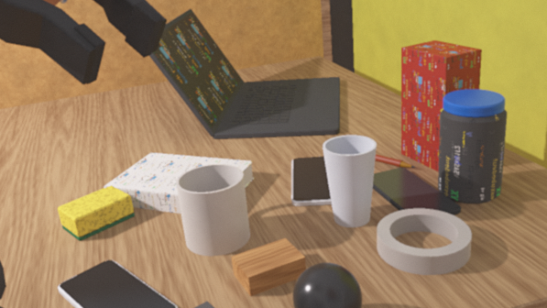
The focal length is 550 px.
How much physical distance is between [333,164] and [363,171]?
3.8cm

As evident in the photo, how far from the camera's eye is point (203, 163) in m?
0.868

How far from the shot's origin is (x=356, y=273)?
62.2 centimetres

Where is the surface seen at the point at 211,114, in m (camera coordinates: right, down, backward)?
(-0.122, -0.078, -1.073)

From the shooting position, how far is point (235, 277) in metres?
0.633

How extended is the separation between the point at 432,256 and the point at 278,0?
41.25 inches

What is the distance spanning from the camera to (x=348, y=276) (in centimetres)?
52.1

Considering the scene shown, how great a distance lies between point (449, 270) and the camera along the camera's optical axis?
610 millimetres

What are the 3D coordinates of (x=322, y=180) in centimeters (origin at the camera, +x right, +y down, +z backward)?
(7.4, 3.9, -82.7)

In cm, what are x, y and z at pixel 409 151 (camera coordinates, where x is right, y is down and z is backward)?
(21.7, -0.4, -88.8)

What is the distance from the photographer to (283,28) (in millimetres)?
1525

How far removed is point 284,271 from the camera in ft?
2.000

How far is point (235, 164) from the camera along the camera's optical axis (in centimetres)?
85.5

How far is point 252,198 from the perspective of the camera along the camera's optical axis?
0.809 m
